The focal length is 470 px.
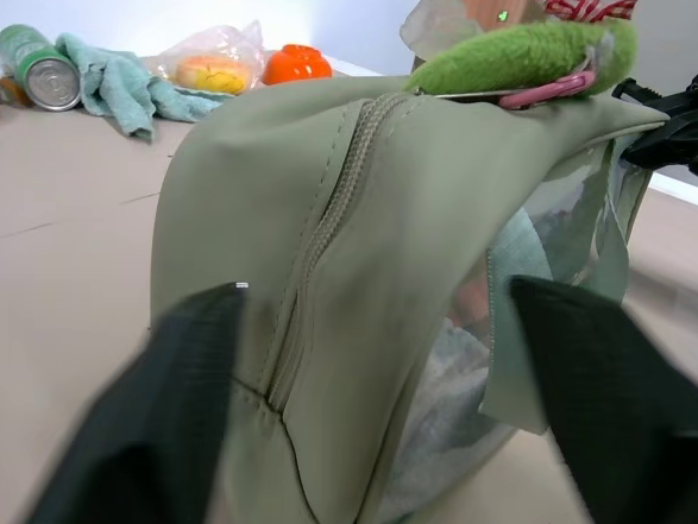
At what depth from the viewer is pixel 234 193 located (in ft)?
0.399

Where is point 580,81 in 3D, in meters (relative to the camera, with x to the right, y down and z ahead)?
(0.062, -0.049, 0.127)

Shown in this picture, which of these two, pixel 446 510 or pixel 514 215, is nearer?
pixel 514 215

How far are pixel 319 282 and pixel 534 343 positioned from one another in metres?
0.049

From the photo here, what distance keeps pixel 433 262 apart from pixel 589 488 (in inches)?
1.89

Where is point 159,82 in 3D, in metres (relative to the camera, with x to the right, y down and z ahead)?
(-0.199, -0.189, 0.488)

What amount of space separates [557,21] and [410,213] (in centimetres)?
7.1

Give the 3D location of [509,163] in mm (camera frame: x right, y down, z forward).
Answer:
(39, -24, 115)

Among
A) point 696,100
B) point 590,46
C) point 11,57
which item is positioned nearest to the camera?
point 590,46

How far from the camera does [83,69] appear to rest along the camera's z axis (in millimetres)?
465

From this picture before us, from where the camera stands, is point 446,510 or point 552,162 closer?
point 552,162

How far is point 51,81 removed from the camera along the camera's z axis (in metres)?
0.459

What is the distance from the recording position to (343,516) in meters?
0.110

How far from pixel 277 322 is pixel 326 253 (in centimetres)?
2.3

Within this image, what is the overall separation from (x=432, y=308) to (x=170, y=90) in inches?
19.08

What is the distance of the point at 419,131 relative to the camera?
110 millimetres

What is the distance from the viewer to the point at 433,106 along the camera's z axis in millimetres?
115

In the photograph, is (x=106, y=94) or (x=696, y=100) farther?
(x=106, y=94)

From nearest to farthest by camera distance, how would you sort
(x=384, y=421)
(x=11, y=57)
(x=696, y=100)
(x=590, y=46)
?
(x=384, y=421) → (x=590, y=46) → (x=696, y=100) → (x=11, y=57)

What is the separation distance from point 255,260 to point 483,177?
60 mm

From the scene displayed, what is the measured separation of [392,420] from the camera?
0.103 meters

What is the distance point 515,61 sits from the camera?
0.398 ft

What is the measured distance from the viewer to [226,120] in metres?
0.128
